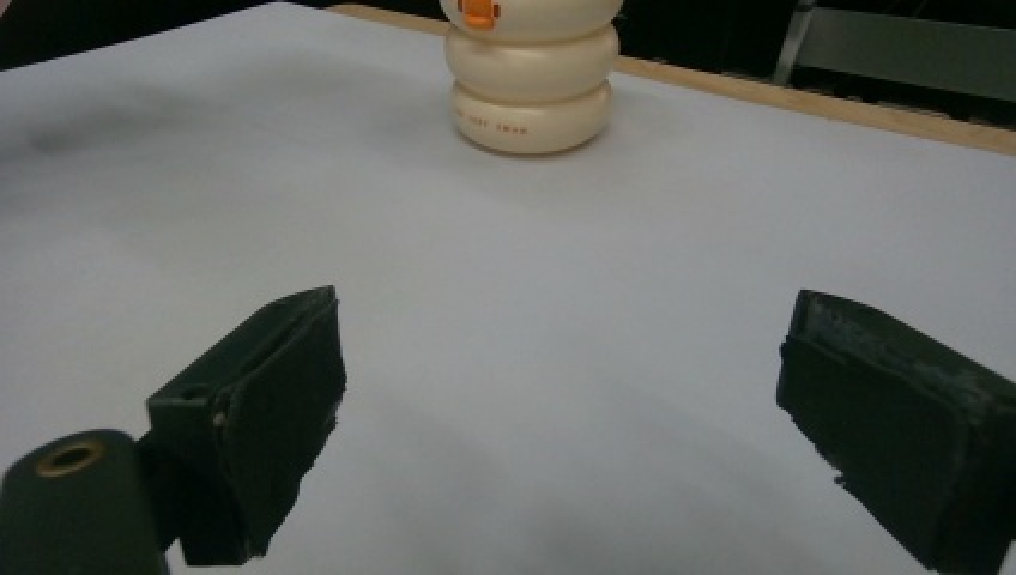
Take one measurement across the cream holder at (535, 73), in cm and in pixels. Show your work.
Real size ~ 8.7 cm
Edge pixels: (454, 77), (607, 77)
Size in pixels = 607 - 454 = 153 px
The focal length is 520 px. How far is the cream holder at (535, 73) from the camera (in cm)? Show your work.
Distance from the camera = focal length * real size / size in pixels = 520 * 8.7 / 153 = 29.6 cm
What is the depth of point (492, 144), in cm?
30.9
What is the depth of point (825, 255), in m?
0.237
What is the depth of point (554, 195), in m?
0.281
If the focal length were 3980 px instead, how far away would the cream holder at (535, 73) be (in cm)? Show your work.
Distance from the camera = focal length * real size / size in pixels = 3980 * 8.7 / 153 = 226.3 cm
